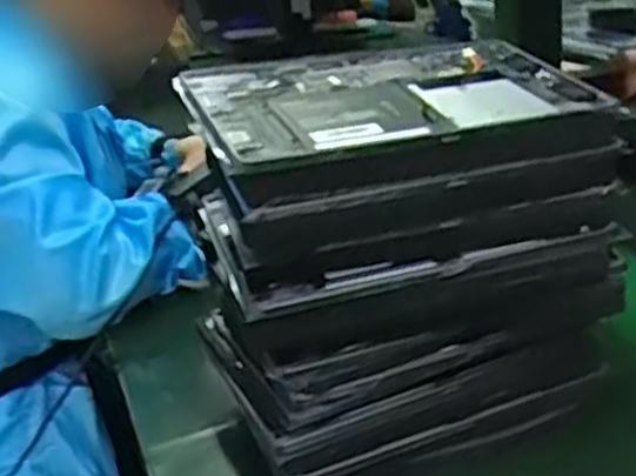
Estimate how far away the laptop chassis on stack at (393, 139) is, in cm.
58.1
